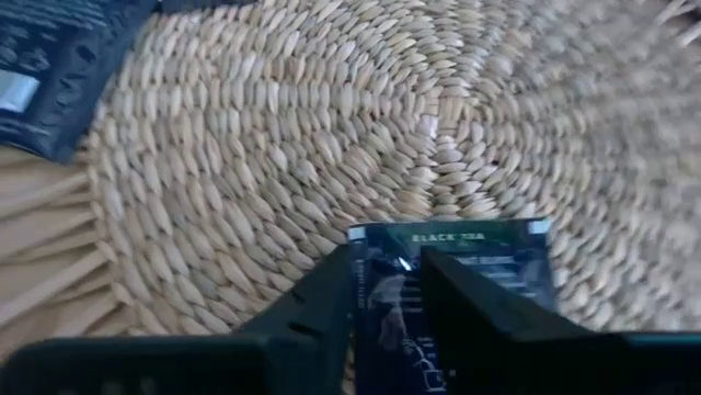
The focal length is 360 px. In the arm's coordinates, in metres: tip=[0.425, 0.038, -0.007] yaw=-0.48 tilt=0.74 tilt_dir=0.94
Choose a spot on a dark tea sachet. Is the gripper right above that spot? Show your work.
Dark tea sachet: at (504, 273)
Going straight down, the gripper lands at: (391, 259)
Error right in the image ≈ 0.027 m
Error up in the image ≈ -0.006 m
Image right, in the arm's axes = (cos(yaw), sin(yaw)) = (cos(-0.48), sin(-0.48)) = (0.887, -0.462)
Image up, in the arm's axes = (-sin(yaw), cos(yaw)) = (0.462, 0.887)
Move = error right × image right + error up × image up = 0.027 × (0.887, -0.462) + (-0.006) × (0.462, 0.887) = (0.021, -0.018) m
Target = tip + move = (0.425, 0.038) + (0.021, -0.018) = (0.446, 0.020) m
Length of the move = √(0.021² + (-0.018)²) = 0.028 m
Lined up (within 0.02 m)? 0.028 ≥ 0.02, so no
